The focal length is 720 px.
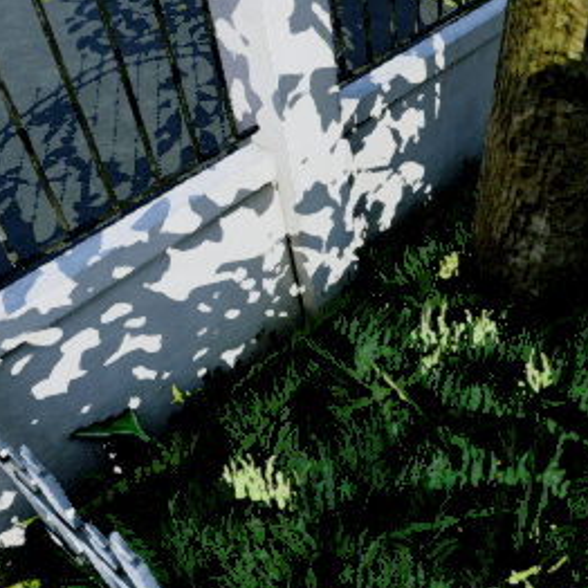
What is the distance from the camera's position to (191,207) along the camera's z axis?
10.4 feet

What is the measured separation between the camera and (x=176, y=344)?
3525 mm

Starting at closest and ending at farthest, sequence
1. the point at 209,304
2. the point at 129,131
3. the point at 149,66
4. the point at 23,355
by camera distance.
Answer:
the point at 23,355 → the point at 209,304 → the point at 129,131 → the point at 149,66

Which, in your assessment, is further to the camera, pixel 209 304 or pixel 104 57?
pixel 104 57

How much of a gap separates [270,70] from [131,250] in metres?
0.91

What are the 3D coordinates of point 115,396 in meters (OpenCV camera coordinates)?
(-0.72, 0.42, 3.41)

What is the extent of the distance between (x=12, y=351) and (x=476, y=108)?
9.92 ft

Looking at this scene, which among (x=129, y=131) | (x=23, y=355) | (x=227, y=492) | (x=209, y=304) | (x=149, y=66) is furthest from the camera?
(x=149, y=66)

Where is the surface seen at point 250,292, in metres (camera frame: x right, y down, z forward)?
(-0.18, -0.02, 3.73)

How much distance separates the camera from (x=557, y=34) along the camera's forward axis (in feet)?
8.58

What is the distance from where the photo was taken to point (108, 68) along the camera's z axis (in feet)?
22.4

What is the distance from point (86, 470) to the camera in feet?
11.5

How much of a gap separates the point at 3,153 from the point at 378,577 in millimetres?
4558

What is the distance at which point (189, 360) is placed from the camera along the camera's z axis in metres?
3.64

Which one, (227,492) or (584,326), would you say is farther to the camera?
(584,326)

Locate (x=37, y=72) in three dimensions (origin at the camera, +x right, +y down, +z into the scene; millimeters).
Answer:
(-2187, -2002, 6889)

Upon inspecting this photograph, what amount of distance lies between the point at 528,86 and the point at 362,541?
1.94m

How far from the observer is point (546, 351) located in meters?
3.25

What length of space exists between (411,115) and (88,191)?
8.33 feet

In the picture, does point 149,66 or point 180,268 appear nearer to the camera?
point 180,268

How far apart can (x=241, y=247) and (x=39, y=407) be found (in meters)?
1.04

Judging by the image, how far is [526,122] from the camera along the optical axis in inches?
115

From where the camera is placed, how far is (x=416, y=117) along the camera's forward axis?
4056 millimetres
